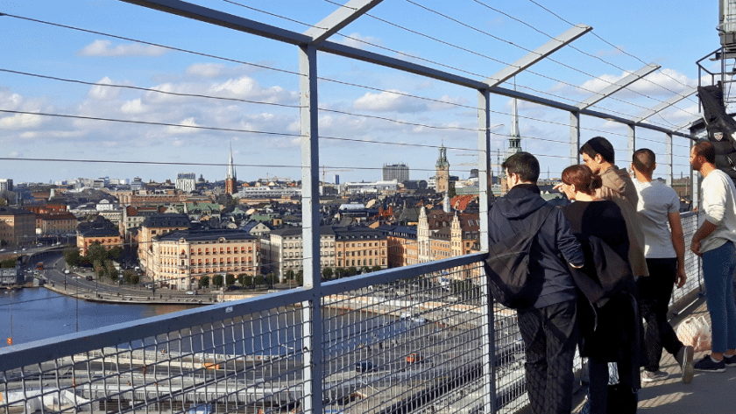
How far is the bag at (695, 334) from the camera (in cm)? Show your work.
Opposite edges: (702, 315), (702, 352)
Actual size ≈ 31.0 cm
Apparent size = 352 - 315 = 37 px
Focal length ≈ 710 px
Distance = focal length × actual size / apparent size = 710 × 31.0 / 37 = 594.9 cm
